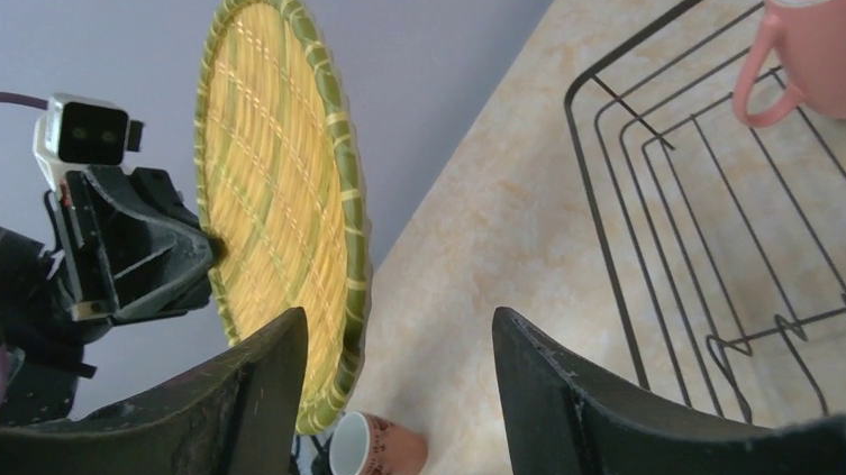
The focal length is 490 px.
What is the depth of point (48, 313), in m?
0.34
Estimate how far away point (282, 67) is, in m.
0.18
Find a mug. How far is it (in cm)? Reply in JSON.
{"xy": [379, 450], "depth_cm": 47.5}
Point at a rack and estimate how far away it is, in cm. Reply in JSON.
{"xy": [739, 215], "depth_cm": 37.1}
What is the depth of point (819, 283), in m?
0.32
